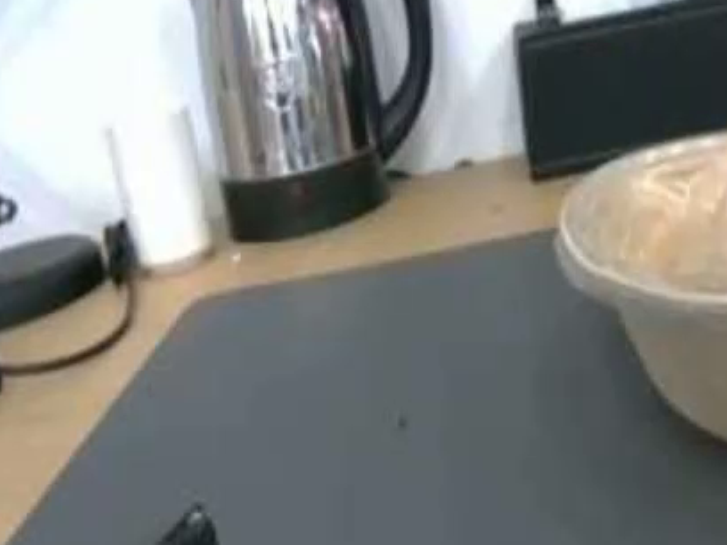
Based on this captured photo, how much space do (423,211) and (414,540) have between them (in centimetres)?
44.0

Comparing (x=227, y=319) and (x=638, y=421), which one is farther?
(x=227, y=319)

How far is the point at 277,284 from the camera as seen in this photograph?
2.081 feet

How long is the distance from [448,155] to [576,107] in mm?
170

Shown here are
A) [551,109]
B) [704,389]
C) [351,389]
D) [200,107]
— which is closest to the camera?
[704,389]

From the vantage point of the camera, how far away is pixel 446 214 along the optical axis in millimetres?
699

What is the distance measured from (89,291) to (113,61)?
223 mm

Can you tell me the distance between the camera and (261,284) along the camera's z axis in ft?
2.128

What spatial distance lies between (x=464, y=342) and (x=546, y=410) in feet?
0.308

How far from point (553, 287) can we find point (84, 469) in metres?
0.259

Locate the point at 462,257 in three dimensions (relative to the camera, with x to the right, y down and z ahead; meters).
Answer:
(0.068, -0.007, 0.590)

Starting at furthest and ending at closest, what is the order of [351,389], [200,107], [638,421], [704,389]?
[200,107], [351,389], [638,421], [704,389]

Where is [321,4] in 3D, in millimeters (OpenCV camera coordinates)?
(-30, -157, 729)

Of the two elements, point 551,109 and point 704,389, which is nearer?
point 704,389

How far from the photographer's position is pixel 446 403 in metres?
0.396

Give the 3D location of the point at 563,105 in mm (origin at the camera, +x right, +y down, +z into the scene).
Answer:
(167, -102, 721)

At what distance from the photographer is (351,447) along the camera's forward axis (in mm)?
378

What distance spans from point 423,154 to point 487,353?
445mm

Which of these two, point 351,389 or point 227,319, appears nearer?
point 351,389

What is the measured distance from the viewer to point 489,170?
81.2 cm

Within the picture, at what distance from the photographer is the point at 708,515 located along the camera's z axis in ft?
0.884

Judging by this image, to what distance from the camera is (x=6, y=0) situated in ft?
2.929

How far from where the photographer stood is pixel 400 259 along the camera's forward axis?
2.049 feet
